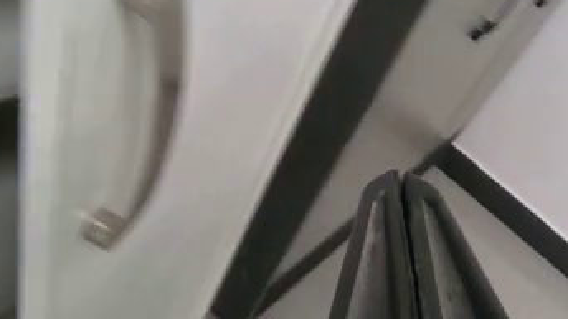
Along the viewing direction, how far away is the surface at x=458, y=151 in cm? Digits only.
137
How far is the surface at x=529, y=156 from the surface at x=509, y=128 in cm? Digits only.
9
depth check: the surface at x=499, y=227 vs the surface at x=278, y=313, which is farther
surface at x=499, y=227
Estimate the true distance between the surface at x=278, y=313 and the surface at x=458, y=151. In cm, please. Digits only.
68
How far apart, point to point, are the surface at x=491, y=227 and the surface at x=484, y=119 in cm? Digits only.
28
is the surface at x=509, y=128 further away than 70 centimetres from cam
yep
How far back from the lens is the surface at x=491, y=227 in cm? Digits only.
133
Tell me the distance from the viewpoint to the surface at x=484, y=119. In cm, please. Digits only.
130
